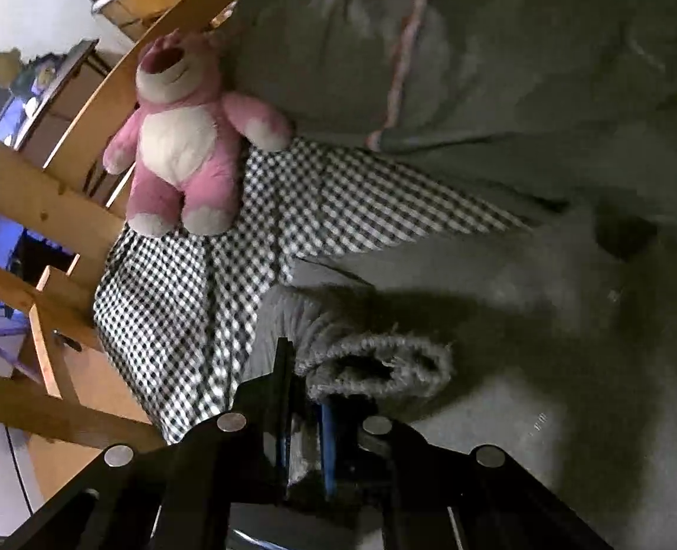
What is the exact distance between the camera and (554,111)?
0.892 feet

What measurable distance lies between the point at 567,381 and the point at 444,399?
0.12m

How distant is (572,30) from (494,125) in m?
0.16

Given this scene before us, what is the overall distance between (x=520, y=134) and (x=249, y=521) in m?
0.39

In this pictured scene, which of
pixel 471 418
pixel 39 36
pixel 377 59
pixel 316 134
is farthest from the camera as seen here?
pixel 39 36

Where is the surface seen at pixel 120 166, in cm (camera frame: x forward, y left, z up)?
(50.0, 35.6, 17.8)

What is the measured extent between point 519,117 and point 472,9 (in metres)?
0.15

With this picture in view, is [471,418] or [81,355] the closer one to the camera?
[471,418]

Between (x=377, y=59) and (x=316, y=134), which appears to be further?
(x=316, y=134)

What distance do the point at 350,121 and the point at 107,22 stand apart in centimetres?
168.9

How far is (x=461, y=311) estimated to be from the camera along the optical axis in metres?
0.33

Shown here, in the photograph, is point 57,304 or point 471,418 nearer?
point 471,418

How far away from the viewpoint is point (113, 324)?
52.8cm

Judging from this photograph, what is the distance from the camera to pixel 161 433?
0.45 meters

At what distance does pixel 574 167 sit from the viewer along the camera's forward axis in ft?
0.90

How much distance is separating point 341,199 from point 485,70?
0.765 feet

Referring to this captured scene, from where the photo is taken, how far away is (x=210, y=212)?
459mm

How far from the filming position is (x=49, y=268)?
1.686 ft

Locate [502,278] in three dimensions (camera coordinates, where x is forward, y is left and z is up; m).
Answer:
(0.329, -0.160, -0.004)

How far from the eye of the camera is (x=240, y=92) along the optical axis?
480mm

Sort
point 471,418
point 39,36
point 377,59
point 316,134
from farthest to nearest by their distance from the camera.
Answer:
point 39,36, point 316,134, point 377,59, point 471,418

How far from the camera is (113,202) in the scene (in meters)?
0.54

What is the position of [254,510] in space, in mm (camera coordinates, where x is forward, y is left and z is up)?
(208, 54, -164)
